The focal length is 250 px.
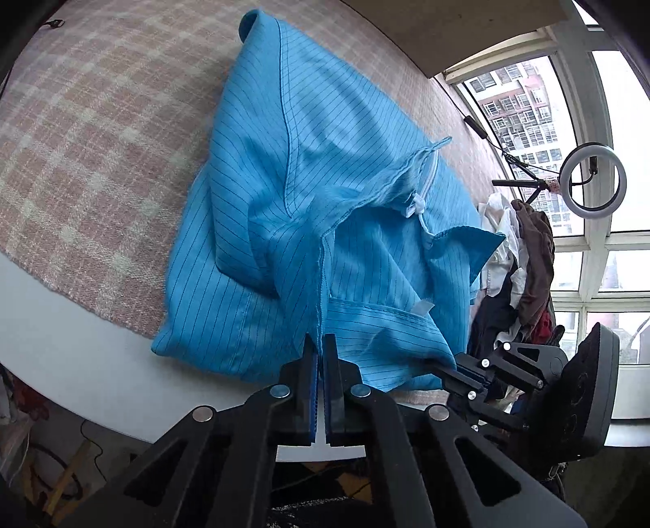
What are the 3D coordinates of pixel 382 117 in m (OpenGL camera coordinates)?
(0.046, 0.118, -0.157)

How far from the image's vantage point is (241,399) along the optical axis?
0.462 feet

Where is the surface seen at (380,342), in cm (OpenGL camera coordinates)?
(3.3, -3.8, -13.3)

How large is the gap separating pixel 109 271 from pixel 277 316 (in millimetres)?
99

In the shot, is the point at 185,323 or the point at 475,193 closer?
the point at 185,323

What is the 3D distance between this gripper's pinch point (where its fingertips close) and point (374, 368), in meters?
0.039

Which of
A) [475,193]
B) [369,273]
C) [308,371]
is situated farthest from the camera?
[475,193]

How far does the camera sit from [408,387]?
19.0cm

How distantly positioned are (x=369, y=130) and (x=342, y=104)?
27mm

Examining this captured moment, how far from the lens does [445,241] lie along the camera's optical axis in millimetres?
179

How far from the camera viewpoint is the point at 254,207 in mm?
113

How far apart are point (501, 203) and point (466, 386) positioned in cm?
40.3

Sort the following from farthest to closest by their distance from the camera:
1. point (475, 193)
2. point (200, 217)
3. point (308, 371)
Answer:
point (475, 193) → point (200, 217) → point (308, 371)

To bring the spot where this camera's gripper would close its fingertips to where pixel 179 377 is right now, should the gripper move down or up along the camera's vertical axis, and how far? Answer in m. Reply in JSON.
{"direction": "down", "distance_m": 0.025}

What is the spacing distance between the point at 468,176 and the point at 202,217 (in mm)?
422

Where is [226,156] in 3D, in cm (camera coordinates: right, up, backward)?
(-4.4, 5.5, -10.1)

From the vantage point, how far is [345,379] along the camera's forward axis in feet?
0.251

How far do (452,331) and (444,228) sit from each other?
88mm

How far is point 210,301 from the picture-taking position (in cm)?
10.7

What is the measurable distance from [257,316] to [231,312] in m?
0.014

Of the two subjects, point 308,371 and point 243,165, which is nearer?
point 308,371

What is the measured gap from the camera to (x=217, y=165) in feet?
0.329

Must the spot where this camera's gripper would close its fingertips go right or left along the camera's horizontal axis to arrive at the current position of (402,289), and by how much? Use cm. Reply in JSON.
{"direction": "right", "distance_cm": 4.7}

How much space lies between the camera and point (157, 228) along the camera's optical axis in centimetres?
11.7

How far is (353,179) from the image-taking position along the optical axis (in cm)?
15.1

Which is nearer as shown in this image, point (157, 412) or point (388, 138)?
point (157, 412)

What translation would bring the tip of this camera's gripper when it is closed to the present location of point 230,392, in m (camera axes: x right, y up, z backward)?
(-0.056, -0.040, -0.007)
